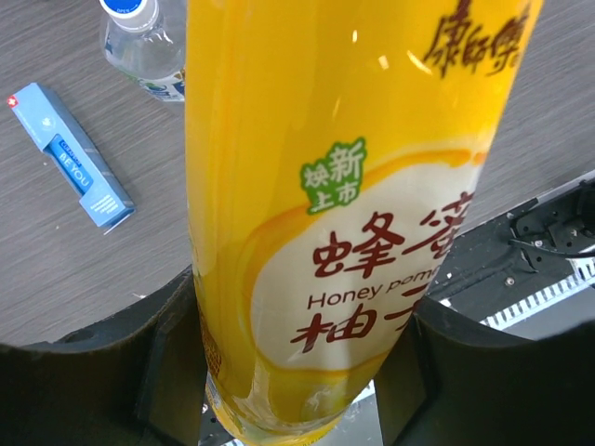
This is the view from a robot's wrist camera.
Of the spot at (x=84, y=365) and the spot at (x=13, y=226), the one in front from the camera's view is the spot at (x=84, y=365).
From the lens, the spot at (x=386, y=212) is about 64 millimetres away.
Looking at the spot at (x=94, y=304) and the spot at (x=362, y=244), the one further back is the spot at (x=94, y=304).
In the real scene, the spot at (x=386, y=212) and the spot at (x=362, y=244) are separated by 7 millimetres, point to point.
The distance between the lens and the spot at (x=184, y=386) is 103 millimetres.
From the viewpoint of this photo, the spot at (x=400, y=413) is 94 millimetres away.
